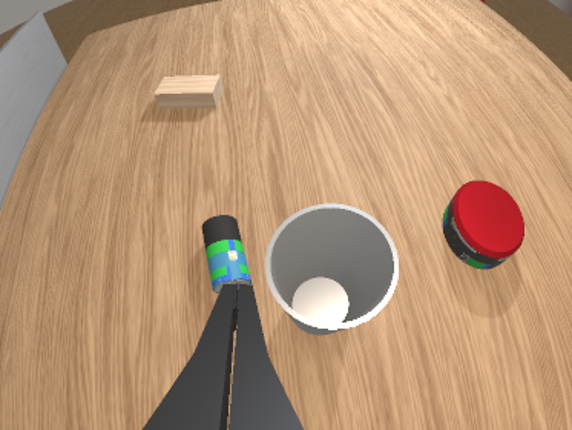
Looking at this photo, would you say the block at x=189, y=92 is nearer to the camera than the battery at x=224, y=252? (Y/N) N
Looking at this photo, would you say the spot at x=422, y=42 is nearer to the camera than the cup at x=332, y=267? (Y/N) N
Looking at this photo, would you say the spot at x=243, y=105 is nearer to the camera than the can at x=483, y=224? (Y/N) N
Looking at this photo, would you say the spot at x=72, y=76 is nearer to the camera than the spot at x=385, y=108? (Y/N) N
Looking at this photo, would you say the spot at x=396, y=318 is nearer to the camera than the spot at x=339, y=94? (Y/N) Y
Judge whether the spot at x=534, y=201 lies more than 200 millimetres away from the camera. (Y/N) Y
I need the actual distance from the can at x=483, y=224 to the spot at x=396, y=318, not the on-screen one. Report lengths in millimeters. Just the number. 115
